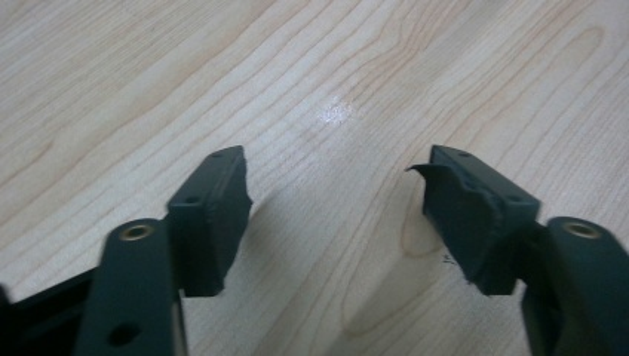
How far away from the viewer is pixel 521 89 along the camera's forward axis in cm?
12.5

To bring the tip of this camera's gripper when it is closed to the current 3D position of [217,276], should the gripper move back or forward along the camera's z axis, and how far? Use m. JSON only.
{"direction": "back", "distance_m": 0.038}

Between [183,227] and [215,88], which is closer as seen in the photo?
[183,227]

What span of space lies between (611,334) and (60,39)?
21.6 cm

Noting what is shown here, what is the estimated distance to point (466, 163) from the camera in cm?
8.2

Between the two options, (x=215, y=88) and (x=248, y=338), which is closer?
(x=248, y=338)

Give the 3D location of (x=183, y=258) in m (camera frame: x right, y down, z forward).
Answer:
(-0.030, 0.018, 0.072)

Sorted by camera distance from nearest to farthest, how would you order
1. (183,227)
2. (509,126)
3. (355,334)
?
(183,227), (355,334), (509,126)

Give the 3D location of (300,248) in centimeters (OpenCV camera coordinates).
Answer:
(-0.5, 2.3, 10.8)

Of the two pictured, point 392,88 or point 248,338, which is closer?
point 248,338

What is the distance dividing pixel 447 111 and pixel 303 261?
0.255 feet

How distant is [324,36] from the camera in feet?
0.47

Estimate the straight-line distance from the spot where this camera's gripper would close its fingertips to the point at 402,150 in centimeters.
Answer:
2.6

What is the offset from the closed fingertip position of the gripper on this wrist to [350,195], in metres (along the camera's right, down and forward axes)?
(0.003, 0.004, 0.002)

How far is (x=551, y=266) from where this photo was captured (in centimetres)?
6.0

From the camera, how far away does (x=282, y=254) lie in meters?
0.11

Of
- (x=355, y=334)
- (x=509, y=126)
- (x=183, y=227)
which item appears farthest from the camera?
(x=509, y=126)

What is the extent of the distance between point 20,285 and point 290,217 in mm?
96

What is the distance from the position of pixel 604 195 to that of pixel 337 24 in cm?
12.1

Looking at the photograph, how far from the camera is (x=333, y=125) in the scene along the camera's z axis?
12.4 centimetres

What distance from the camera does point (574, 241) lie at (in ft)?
0.20

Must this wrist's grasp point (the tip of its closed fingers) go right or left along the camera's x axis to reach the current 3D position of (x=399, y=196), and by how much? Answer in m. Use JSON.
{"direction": "right", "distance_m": 0.020}

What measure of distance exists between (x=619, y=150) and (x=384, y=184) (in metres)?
0.08

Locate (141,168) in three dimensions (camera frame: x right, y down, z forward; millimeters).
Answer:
(-67, -4, 123)

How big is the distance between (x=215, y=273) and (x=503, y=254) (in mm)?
65

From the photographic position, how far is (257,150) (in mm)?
122

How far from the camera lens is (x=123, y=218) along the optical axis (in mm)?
116
